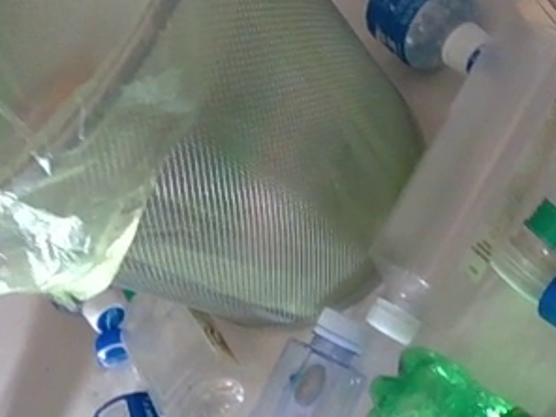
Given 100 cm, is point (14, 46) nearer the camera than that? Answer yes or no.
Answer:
Yes.
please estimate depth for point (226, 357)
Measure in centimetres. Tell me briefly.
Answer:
Around 51.1 cm.
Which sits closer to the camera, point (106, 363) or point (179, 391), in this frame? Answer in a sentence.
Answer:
Point (179, 391) is nearer the lens.
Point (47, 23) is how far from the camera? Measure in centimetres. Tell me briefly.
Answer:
Roughly 49.7 cm.
